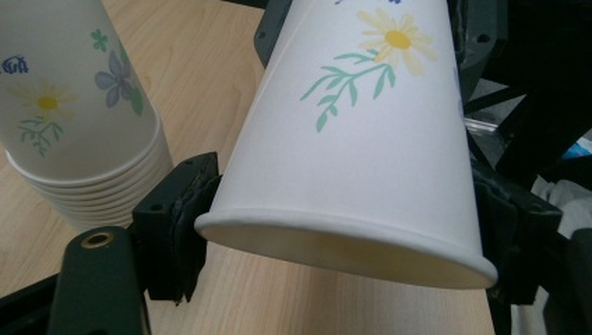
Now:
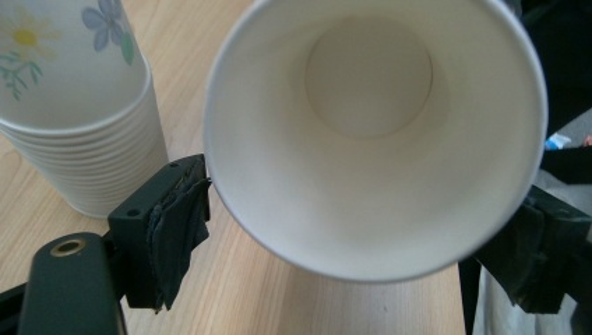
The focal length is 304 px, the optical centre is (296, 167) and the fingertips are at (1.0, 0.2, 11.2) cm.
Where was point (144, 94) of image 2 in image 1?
[154, 140]
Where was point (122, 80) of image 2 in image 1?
[132, 130]
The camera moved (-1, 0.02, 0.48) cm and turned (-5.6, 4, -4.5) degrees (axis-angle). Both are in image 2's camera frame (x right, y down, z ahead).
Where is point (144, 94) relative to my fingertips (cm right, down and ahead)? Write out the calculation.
In image 1: (154, 140)
Lens distortion: small
With the camera's turn undone = (154, 140) rotated by (5.6, -4, 4.5) degrees = (129, 96)
Disparity in x = 129 − 144 = -15 px
Pixels from centre = 129 − 296 = -167 px
Depth = (focal length × move right − pixels from centre × move ahead) / disparity = (304 × (-1) − (-167) × 0.48) / (-15) = (-304 − (-80.16)) / (-15) = -223.84 / (-15) = 14.9 cm
Right of the camera = (x − centre x) × depth / focal length = (144 − 296) × 14.9 / 304 = -7.5 cm
Down from the camera = (y − centre y) × depth / focal length = (94 − 167) × 14.9 / 304 = -3.6 cm
From the fingertips = (right, down, depth) − fingertips = (-7.5, -3.6, 14.9) − (1.0, 0.2, 11.2) = (-8.5, -3.8, 3.7) cm
Is that point where the fingertips would close? no
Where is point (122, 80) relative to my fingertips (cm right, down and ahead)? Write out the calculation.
In image 1: (132, 130)
Lens distortion: small
With the camera's turn undone = (132, 130) rotated by (5.6, -4, 4.5) degrees = (105, 83)
Disparity in x = 105 − 122 = -17 px
Pixels from centre = 105 − 296 = -191 px
Depth = (focal length × move right − pixels from centre × move ahead) / disparity = (304 × (-1) − (-191) × 0.48) / (-17) = (-304 − (-91.68)) / (-17) = -212.32 / (-17) = 12.5 cm
Right of the camera = (x − centre x) × depth / focal length = (122 − 296) × 12.5 / 304 = -7.2 cm
Down from the camera = (y − centre y) × depth / focal length = (80 − 167) × 12.5 / 304 = -3.6 cm
From the fingertips = (right, down, depth) − fingertips = (-7.2, -3.6, 12.5) − (1.0, 0.2, 11.2) = (-8.2, -3.8, 1.3) cm
Is that point where the fingertips would close? no
